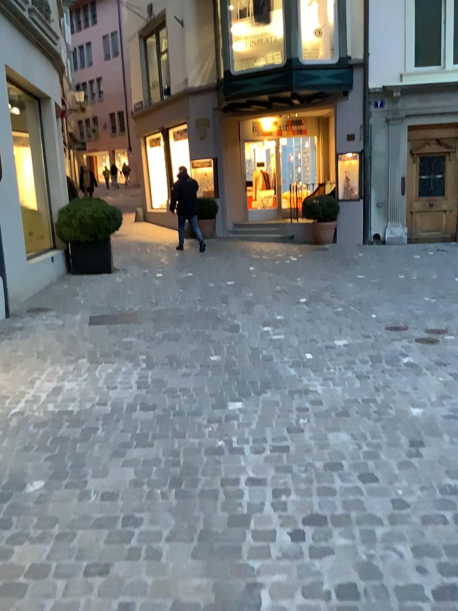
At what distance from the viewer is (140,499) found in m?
2.49

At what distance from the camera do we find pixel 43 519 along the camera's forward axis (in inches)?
93.1

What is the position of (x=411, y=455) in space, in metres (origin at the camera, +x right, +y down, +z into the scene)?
(0.87, 0.71, 2.81)

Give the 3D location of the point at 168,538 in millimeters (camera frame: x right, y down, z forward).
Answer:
(-224, 867, 2218)

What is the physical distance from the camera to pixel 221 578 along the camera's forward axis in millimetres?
1994

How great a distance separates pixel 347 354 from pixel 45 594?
300cm

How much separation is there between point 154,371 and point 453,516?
2357 mm

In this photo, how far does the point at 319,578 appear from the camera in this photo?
198 cm

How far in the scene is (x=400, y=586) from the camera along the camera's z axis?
1918 millimetres

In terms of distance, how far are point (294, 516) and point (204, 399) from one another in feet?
4.51

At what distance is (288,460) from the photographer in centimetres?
280

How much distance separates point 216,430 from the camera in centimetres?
318

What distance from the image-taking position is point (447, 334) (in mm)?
4897

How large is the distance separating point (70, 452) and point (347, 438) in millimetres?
1384

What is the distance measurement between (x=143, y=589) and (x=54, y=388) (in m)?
2.15

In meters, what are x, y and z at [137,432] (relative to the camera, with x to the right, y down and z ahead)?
(-0.48, 0.67, 3.15)

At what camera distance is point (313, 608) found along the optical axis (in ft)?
6.02

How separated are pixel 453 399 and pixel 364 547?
1.66 metres
